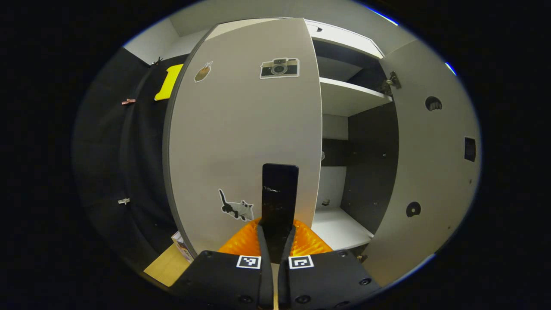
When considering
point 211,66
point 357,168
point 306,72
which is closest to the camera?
point 306,72

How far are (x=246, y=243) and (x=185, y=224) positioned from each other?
0.23 meters

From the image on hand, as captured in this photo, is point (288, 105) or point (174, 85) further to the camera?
point (174, 85)

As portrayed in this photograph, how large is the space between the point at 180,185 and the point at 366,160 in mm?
518

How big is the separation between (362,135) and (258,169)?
0.42 metres

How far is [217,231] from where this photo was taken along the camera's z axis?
7.80 inches

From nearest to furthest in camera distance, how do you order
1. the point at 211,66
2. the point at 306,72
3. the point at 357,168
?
the point at 306,72 < the point at 211,66 < the point at 357,168

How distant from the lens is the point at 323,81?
24.2cm

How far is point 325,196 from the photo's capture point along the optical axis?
547 millimetres

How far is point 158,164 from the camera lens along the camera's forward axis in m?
0.58

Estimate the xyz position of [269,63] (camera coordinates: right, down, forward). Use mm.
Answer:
(-7, -154, 159)

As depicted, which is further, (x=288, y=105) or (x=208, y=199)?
(x=208, y=199)

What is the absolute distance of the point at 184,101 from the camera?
194 mm

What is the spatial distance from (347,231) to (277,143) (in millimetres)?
424

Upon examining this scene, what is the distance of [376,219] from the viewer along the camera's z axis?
289 mm

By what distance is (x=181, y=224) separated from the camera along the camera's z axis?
0.706 feet

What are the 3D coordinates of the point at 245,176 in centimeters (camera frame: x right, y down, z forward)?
(-3.8, 3.0, 17.5)

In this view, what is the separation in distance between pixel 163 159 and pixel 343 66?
1.938ft

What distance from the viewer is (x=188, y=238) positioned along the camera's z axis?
219 mm

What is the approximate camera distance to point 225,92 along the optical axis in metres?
0.18

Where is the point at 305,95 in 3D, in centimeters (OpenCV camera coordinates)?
(3.9, -8.5, 15.0)

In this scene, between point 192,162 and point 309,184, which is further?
point 192,162

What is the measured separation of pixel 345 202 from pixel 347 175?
0.13 metres
